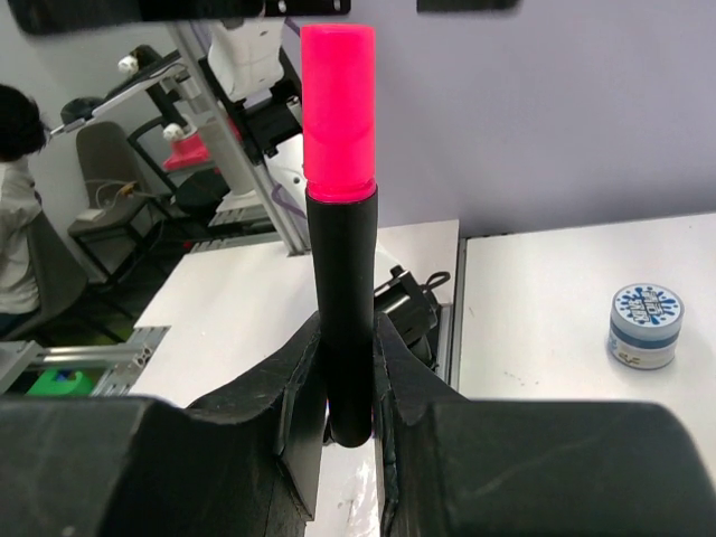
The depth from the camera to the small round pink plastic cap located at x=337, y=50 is 8 centimetres.
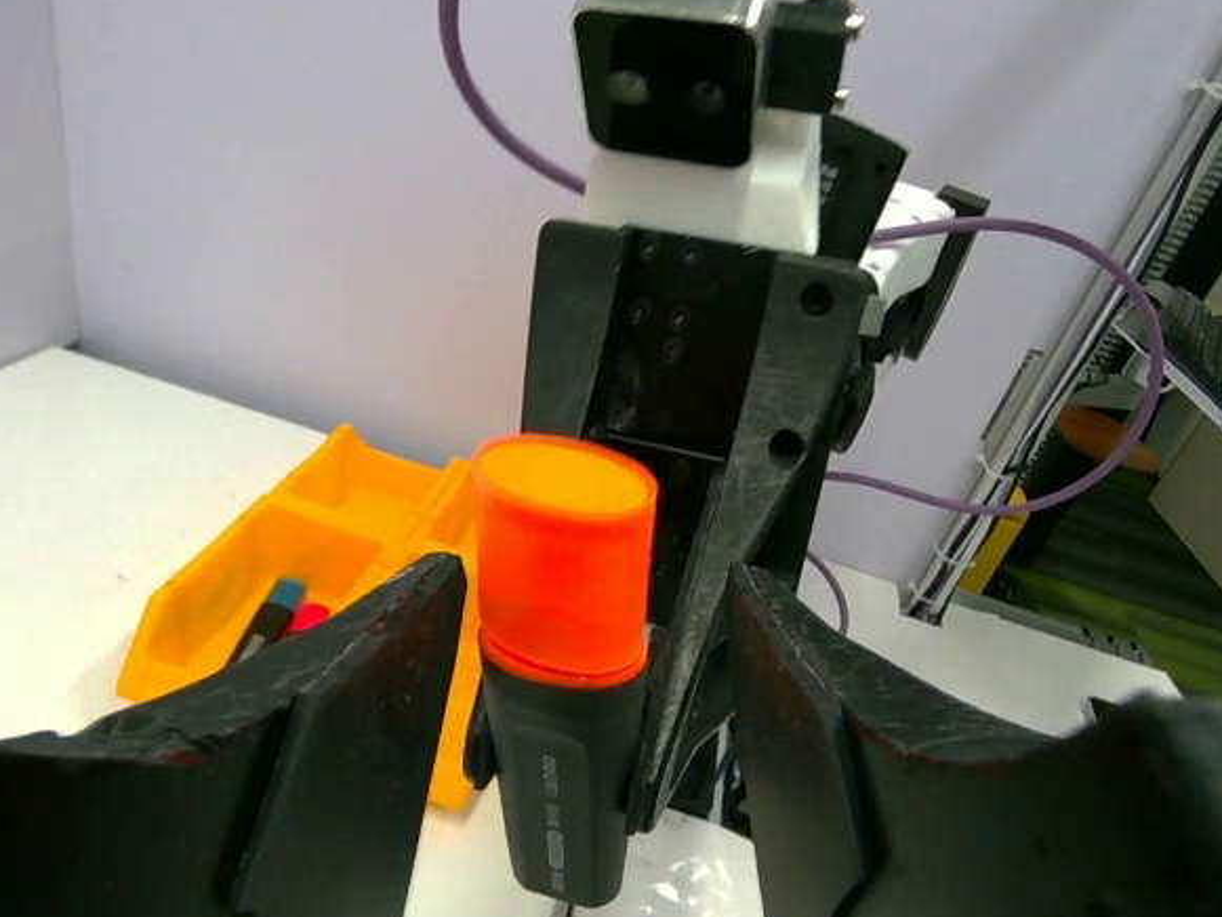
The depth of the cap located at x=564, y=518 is 11 centimetres.
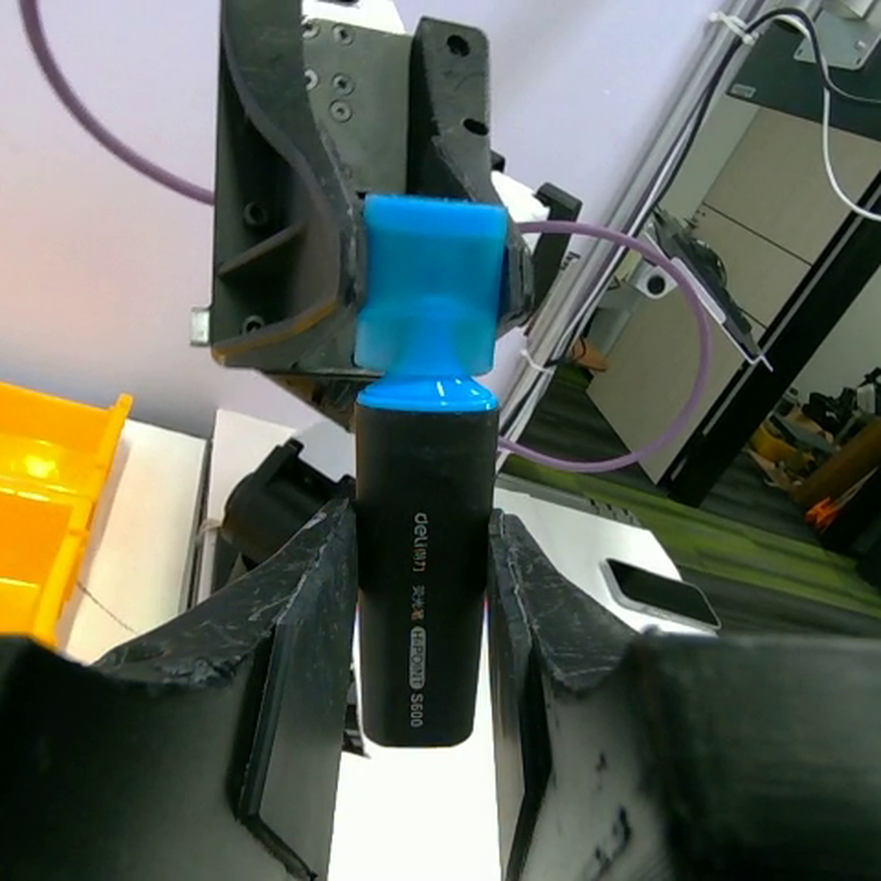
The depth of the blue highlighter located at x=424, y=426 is 13 centimetres.
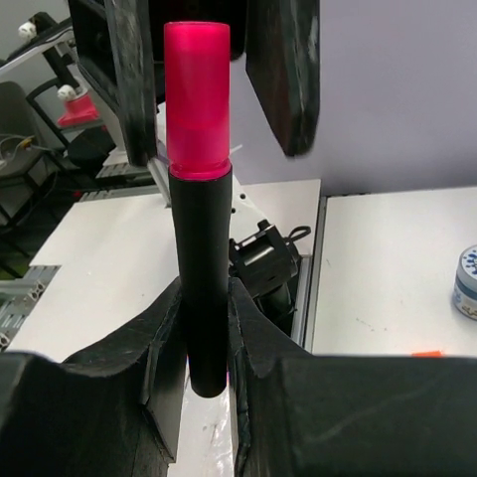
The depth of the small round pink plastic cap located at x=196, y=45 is 8 centimetres.
